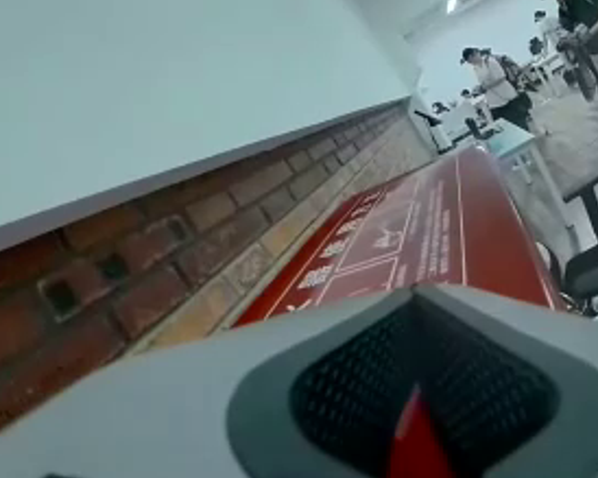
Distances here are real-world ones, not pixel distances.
How distant is the spot at pixel (214,330) from the spot at pixel (190,197)? Roughly is fine. The spot at pixel (214,330) lies at a distance from the spot at pixel (190,197) of about 0.21 m.
What's the distance to the spot at pixel (566,166) from the camera position? Roughly is fine. The camera's distance to the spot at pixel (566,166) comes out to 2.29 m.
Depth comparison between the spot at pixel (500,359) and the spot at pixel (214,330): which is farther? Between the spot at pixel (214,330) and the spot at pixel (500,359), the one that lies farther from the camera is the spot at pixel (214,330).
